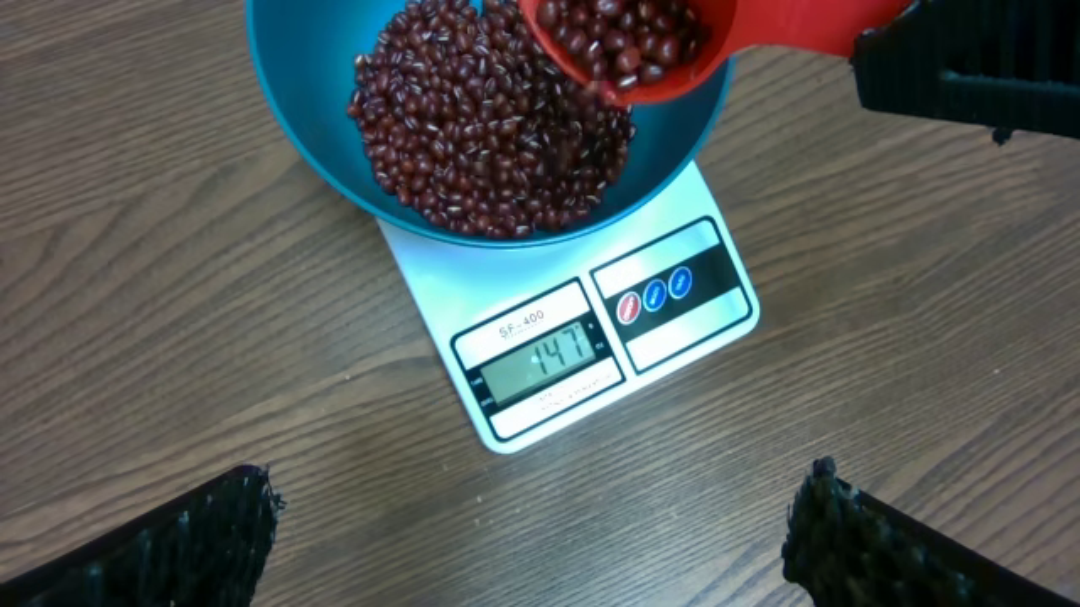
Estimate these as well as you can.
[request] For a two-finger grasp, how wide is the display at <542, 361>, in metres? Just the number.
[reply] 0.019
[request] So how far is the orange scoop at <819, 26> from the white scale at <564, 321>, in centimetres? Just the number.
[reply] 16.6
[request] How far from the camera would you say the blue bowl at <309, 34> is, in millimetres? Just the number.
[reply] 210
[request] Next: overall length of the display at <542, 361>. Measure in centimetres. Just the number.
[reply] 5.2
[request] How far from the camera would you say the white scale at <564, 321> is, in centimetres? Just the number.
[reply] 26.0
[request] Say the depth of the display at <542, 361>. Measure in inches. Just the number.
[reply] 10.3
